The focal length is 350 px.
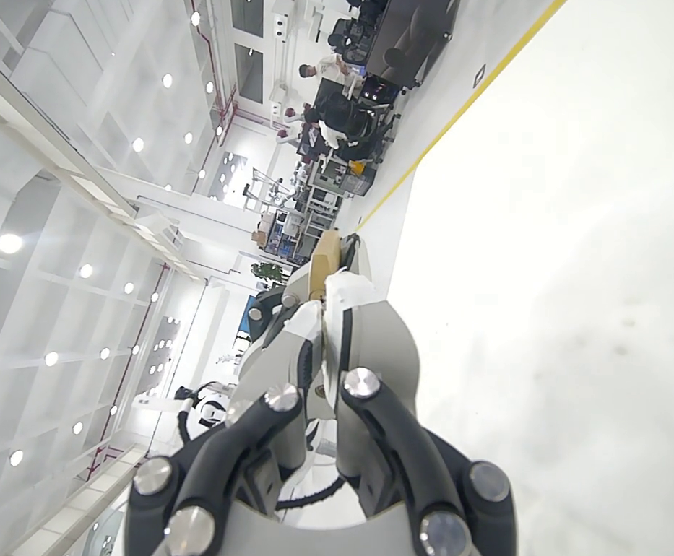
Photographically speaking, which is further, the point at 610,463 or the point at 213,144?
the point at 213,144

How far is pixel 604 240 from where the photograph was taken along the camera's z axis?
244 millimetres

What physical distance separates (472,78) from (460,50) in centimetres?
69.7

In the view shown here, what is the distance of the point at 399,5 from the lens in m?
3.261

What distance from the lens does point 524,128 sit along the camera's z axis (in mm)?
387

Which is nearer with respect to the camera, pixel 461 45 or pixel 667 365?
pixel 667 365

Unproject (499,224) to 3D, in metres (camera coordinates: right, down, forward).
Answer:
(0.171, -0.057, 0.376)

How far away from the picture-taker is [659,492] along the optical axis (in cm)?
15.9

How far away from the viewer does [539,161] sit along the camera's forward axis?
0.345 metres

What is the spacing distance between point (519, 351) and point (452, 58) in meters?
3.636

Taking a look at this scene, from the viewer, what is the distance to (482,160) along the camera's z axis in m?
0.459

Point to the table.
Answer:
(560, 295)

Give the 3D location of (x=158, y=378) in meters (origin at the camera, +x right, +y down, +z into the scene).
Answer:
(-3.317, 1.849, 6.069)

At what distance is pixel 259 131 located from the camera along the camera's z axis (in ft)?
22.187

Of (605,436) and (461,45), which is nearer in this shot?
(605,436)

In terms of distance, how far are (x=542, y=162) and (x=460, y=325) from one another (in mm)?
176

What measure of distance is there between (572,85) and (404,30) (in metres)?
3.798

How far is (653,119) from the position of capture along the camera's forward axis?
0.769ft

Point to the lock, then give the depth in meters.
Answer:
(323,253), 0.166 meters
